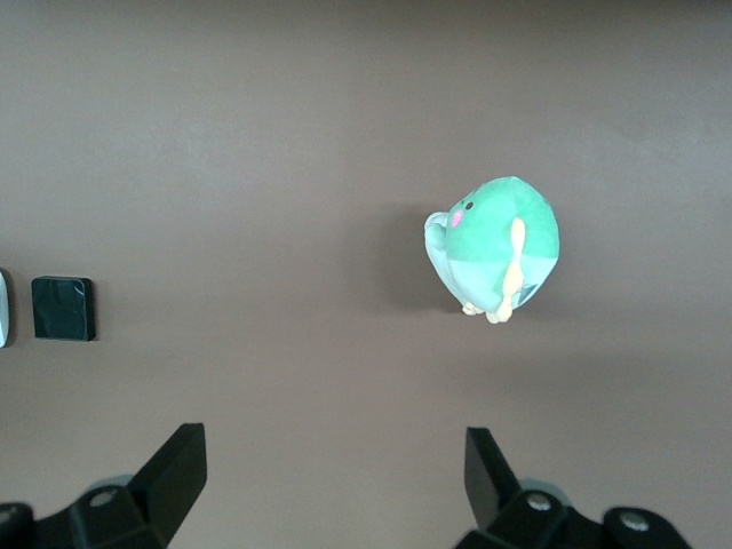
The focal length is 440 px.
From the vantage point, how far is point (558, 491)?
59.8 cm

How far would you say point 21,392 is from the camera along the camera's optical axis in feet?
2.005

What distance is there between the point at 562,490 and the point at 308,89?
0.622m

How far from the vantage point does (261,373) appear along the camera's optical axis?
0.592 m

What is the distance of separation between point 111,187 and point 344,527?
558 mm

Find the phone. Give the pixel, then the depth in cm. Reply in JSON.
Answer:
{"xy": [63, 310], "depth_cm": 57.7}

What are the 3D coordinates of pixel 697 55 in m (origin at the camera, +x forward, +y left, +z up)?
(0.514, -0.384, 0.259)

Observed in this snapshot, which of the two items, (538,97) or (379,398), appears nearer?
(538,97)

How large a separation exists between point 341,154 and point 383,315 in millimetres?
209

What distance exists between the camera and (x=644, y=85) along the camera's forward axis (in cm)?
52.1

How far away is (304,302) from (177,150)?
0.250m

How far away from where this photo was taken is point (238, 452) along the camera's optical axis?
2.000ft

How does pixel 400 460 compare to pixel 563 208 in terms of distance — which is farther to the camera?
pixel 400 460

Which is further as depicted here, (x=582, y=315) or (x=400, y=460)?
(x=400, y=460)

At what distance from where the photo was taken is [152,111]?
54.9 cm

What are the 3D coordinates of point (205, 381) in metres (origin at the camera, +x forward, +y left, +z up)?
(0.597, 0.221, -0.142)

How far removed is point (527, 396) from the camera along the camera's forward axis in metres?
0.582

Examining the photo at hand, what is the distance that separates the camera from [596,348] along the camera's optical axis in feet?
1.866
